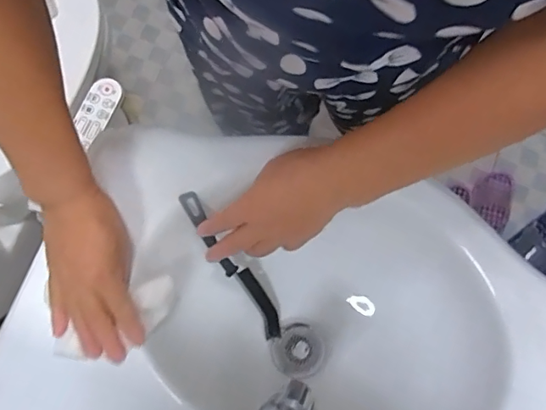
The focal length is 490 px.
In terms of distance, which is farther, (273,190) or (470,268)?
(470,268)

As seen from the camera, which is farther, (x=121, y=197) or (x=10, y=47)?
(x=121, y=197)

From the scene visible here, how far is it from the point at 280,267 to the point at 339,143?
0.238 m

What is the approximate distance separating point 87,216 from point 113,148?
0.376ft

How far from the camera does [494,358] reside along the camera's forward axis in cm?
48.4

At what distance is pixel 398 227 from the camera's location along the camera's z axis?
0.542 m

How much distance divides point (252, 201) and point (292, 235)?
0.049 m

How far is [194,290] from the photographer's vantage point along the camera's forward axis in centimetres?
54.7

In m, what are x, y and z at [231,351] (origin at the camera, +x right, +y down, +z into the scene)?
(-0.047, 0.167, 0.551)

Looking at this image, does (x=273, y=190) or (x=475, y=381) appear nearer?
(x=273, y=190)

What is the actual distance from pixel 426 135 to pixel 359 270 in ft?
0.839

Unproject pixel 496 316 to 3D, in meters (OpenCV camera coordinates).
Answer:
(0.225, 0.112, 0.490)

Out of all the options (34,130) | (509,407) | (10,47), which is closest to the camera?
(10,47)

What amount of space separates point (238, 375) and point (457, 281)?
258 millimetres

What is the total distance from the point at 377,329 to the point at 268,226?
19.4 centimetres

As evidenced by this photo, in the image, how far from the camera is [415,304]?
1.726ft

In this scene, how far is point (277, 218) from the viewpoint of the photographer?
43.5 cm

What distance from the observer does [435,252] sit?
0.521 meters

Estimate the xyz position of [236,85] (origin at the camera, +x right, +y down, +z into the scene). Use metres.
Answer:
(-0.045, -0.145, 0.594)

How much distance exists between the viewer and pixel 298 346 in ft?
1.869

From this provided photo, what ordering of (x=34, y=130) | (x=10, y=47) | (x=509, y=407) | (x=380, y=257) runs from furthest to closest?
(x=380, y=257)
(x=509, y=407)
(x=34, y=130)
(x=10, y=47)

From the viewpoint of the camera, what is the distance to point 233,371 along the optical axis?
21.33 inches

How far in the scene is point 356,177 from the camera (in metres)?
0.377
